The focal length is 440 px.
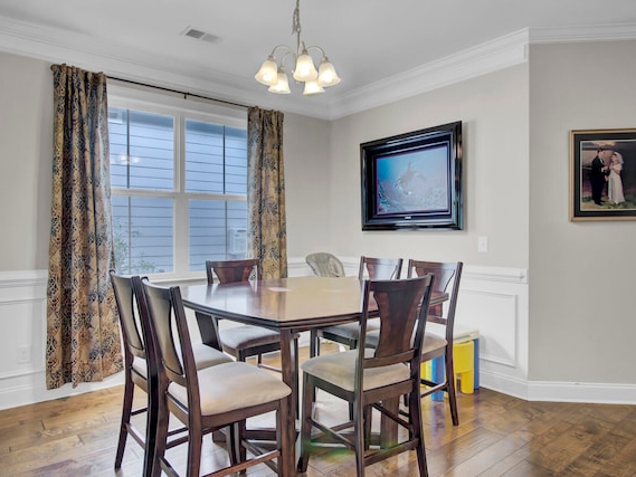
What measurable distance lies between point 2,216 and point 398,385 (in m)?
2.80

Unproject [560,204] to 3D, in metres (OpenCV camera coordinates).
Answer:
(1.72, -0.24, 3.12)

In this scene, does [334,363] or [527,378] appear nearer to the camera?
[334,363]

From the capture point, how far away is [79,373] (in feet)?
10.3

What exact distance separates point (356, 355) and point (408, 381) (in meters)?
0.27

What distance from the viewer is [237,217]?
4198mm

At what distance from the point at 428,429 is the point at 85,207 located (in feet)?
9.12

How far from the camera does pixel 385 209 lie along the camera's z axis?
423 cm

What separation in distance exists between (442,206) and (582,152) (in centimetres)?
107

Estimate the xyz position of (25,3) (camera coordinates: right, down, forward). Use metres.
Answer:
(-1.83, -1.47, 2.75)

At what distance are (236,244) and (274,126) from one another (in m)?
1.19

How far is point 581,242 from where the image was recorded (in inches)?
122

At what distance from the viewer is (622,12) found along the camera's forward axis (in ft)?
9.29

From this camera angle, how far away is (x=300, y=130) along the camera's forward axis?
4601mm

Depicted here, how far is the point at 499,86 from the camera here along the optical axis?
332 centimetres

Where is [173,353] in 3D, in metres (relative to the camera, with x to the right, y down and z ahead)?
(-0.57, 0.45, 1.73)

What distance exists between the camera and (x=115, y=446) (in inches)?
96.4

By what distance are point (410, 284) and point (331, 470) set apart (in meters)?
1.08

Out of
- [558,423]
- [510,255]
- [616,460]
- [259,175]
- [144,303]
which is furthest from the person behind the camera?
[259,175]

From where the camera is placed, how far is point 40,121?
3.10 metres

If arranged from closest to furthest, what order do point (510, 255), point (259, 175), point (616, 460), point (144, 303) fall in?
point (144, 303)
point (616, 460)
point (510, 255)
point (259, 175)

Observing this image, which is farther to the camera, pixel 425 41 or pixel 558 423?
pixel 425 41

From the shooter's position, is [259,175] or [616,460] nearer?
[616,460]
